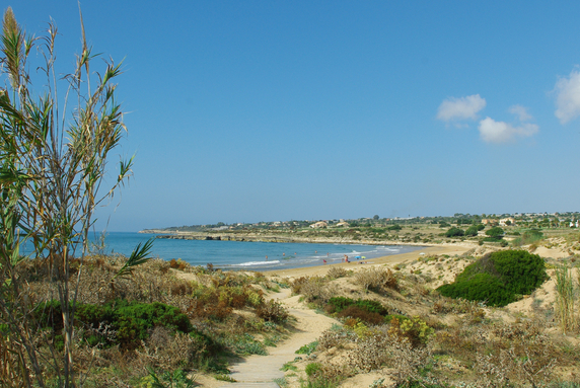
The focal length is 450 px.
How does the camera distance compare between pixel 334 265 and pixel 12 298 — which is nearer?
pixel 12 298

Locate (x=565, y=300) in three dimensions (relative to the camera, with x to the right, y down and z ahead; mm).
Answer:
(6922, 2681, 10683)

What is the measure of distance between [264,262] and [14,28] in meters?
46.8

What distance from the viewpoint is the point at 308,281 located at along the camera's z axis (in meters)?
21.7

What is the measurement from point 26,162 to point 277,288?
21657 millimetres

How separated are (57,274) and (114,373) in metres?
4.16

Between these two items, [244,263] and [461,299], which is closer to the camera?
[461,299]

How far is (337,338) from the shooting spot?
406 inches

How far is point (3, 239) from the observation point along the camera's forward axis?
3.90 metres

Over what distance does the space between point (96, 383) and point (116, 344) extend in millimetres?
2819

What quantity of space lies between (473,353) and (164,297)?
876cm

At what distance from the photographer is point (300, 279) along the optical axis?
23.0 m

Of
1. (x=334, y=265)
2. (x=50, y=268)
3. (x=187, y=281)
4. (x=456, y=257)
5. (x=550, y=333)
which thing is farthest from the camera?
(x=334, y=265)

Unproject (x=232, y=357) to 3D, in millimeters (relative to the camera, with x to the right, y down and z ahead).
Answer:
(-1312, 3826, 10579)

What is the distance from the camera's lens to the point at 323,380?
7680 mm

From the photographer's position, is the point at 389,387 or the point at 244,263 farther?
the point at 244,263

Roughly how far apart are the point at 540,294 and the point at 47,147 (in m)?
19.9

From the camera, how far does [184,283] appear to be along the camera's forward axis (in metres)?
17.5

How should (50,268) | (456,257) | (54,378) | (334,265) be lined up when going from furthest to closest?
(334,265) > (456,257) > (54,378) > (50,268)

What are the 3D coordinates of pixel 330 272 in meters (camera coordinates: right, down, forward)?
(2.30, 4.40, 25.01)

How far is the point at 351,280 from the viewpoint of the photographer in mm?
21610

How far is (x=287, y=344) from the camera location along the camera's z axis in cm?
1283

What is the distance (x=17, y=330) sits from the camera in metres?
3.71
